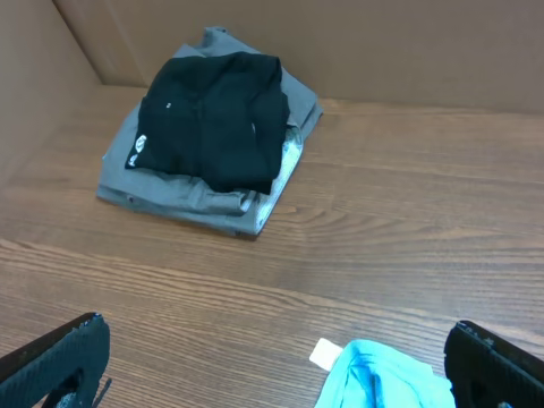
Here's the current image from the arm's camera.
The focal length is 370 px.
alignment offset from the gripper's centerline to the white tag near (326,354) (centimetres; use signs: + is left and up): -4.8, -22.9
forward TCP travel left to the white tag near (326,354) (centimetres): 19.9
